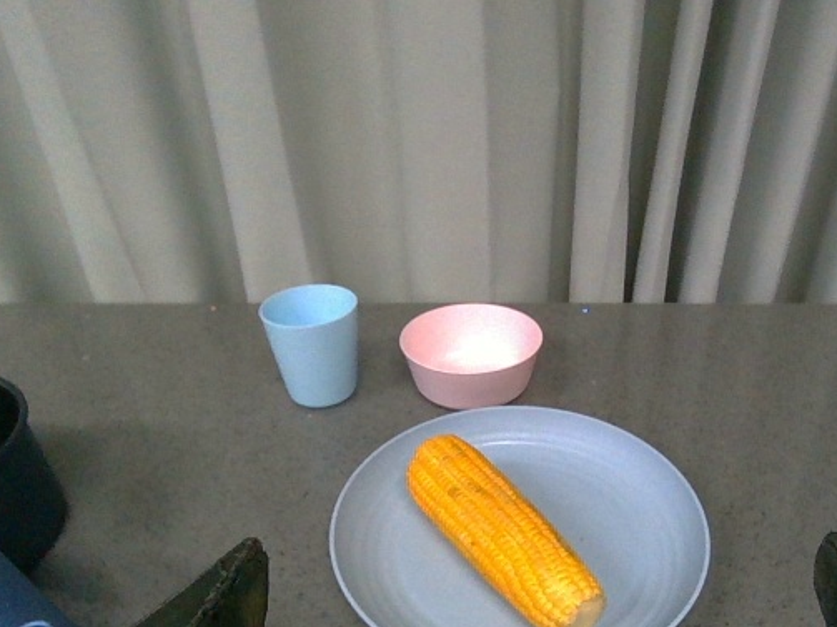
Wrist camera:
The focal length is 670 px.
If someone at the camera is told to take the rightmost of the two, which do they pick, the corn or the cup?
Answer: the corn
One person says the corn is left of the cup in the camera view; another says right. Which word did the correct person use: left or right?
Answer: right
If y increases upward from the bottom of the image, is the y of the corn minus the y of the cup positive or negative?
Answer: negative
